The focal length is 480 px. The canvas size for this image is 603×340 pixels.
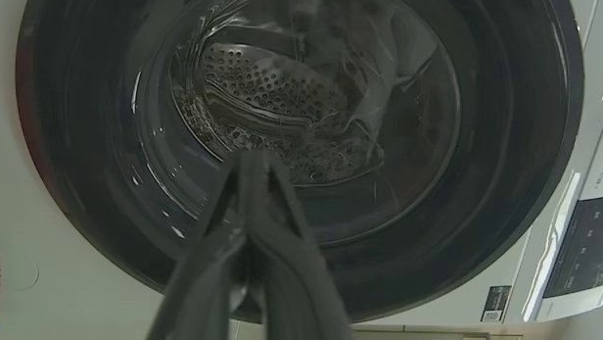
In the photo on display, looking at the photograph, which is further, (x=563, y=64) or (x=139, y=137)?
(x=139, y=137)

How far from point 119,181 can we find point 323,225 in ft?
0.73

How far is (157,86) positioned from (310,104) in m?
0.16

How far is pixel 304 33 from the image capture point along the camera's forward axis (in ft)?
1.45

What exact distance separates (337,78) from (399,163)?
0.343 ft

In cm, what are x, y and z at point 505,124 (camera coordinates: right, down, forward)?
(17.1, -3.8, 41.7)

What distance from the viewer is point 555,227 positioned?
54.9 centimetres

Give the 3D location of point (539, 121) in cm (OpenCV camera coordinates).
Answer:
(19.2, -3.9, 40.3)

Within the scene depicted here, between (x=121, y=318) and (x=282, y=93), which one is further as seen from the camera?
(x=121, y=318)

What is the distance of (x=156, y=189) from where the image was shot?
487 mm

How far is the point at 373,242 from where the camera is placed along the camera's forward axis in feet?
1.70

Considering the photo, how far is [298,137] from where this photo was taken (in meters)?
0.51

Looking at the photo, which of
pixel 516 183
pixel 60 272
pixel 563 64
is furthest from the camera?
pixel 60 272

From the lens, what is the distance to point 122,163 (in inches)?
17.94

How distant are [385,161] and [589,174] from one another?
0.685 ft

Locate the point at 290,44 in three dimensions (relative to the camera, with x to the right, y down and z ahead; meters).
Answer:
(-0.010, -0.120, 0.453)

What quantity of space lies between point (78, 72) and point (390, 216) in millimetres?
334

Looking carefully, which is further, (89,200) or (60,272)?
(60,272)

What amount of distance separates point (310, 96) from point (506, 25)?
0.19 metres

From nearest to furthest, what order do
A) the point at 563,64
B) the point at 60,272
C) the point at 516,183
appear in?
the point at 563,64, the point at 516,183, the point at 60,272

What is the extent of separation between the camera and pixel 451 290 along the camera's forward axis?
0.57 meters

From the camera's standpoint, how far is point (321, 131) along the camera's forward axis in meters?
0.50

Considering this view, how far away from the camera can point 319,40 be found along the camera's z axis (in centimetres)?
44.4
